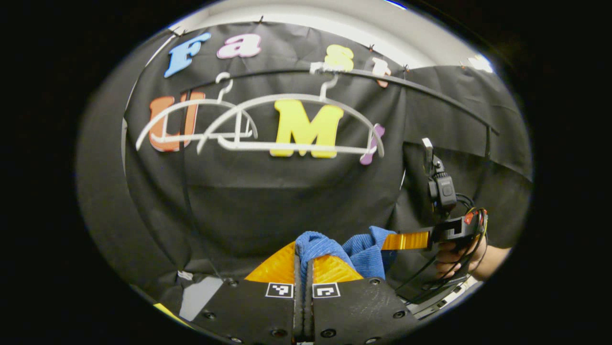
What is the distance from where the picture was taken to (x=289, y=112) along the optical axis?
0.60 meters

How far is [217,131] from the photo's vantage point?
52.4 centimetres

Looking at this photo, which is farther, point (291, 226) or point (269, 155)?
point (291, 226)

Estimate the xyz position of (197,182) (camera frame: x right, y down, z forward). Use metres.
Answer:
(-0.472, 0.035, 0.546)

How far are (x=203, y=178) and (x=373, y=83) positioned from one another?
1.04 metres

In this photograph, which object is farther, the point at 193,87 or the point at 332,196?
the point at 332,196

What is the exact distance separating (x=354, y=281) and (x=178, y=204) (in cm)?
82.4

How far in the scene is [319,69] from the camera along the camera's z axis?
20.1cm

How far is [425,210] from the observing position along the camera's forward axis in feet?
2.60

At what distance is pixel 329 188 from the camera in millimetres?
802

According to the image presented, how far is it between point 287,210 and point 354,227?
45.4 cm

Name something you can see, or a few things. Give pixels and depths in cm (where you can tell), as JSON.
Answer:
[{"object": "blue ribbed garment", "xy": [360, 249]}, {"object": "black rail", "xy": [411, 86], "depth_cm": 18.0}]

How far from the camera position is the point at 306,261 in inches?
3.67

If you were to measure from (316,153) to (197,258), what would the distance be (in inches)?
43.90

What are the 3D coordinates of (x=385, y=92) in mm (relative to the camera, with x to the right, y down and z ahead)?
(509, -600, 736)

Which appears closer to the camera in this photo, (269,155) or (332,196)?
(269,155)

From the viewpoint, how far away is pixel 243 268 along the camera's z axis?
0.80 metres

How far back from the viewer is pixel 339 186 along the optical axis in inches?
32.36
